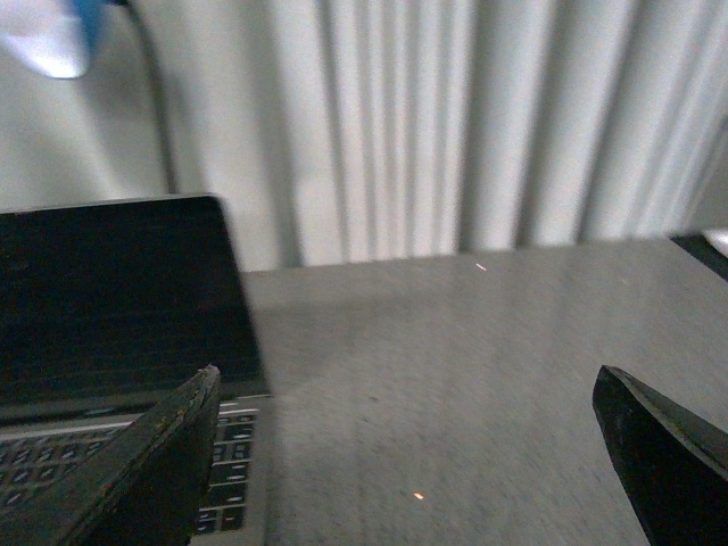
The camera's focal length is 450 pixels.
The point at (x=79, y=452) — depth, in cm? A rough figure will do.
It's 38 cm away.
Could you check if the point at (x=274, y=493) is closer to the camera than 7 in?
Nope
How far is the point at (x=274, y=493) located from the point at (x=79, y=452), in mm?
Best guess: 176 mm.
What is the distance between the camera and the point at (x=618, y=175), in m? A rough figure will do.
Approximately 0.59 m.
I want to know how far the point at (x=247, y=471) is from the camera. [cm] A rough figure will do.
It's roughly 35 cm from the lens.
